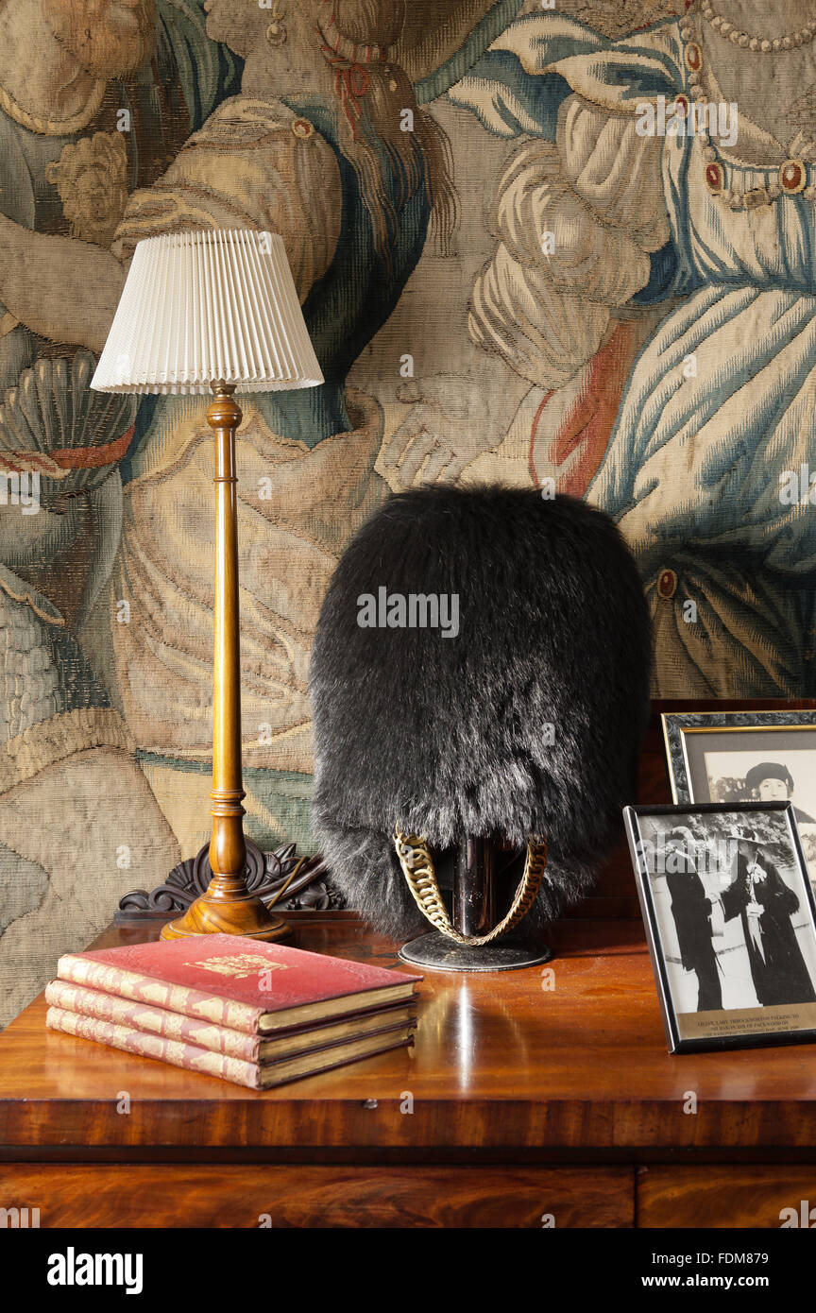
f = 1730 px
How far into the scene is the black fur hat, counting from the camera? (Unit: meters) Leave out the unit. 1.57
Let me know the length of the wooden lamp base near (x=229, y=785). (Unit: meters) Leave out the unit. 0.55
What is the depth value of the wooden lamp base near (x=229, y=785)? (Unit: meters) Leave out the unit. 1.74
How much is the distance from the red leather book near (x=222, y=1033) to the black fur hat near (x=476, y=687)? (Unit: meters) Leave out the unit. 0.39
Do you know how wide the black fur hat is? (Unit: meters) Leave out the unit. 0.31
